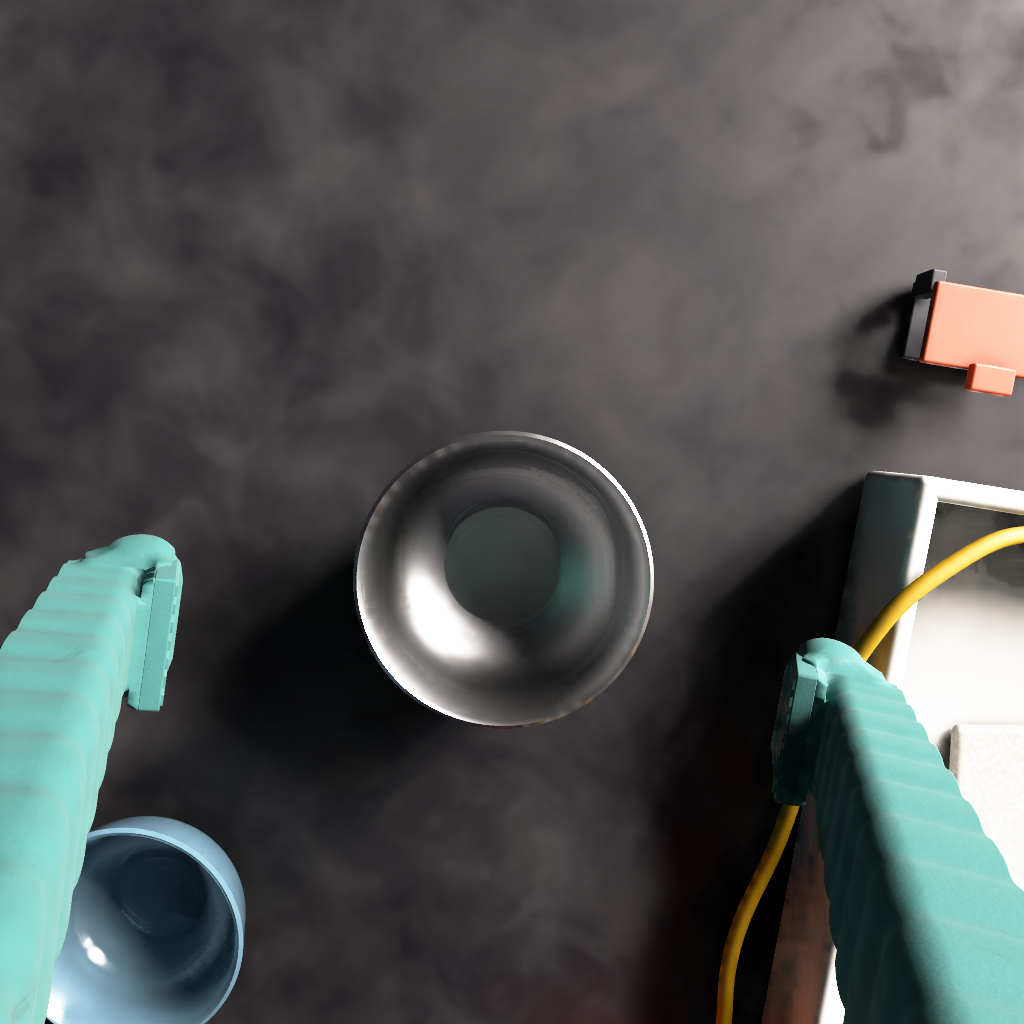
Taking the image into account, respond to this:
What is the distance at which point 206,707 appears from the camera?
0.369 meters

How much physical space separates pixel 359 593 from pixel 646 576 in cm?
9.9

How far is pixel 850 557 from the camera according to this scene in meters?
0.366

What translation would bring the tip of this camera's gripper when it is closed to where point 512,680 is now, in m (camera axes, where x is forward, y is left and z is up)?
(0.050, -0.010, -0.016)

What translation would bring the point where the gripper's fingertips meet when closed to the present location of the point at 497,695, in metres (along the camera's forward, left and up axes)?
(0.040, -0.005, -0.020)

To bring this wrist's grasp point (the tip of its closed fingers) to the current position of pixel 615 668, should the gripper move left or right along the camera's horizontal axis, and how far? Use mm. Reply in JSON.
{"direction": "right", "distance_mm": 46}

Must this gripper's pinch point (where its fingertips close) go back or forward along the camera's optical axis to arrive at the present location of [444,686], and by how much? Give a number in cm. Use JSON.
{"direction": "forward", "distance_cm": 3.6}

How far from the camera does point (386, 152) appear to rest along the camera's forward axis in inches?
13.87

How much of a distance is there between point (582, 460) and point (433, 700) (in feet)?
0.323

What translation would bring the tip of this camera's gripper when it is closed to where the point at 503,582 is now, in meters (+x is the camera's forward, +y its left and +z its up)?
(0.061, -0.007, 0.020)

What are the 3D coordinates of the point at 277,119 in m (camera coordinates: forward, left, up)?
(0.351, 0.089, 0.149)

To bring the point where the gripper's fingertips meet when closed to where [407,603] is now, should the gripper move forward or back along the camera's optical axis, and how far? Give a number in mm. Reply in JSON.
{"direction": "forward", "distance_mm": 51}

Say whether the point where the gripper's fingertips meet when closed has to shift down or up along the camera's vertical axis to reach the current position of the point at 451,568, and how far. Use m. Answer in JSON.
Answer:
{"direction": "up", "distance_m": 0.025}

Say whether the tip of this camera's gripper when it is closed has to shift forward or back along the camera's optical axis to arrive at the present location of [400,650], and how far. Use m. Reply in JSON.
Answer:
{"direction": "forward", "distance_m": 0.034}

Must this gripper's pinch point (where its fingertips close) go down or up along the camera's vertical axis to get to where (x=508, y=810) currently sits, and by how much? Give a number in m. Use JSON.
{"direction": "down", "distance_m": 0.074}

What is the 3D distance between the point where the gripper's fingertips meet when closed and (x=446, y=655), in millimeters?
55

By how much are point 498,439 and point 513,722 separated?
9.9 cm

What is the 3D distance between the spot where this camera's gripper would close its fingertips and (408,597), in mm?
62

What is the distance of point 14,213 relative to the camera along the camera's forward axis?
0.351m

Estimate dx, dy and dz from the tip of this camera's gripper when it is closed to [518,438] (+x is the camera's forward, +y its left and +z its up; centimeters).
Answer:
(1.5, -1.2, 7.2)
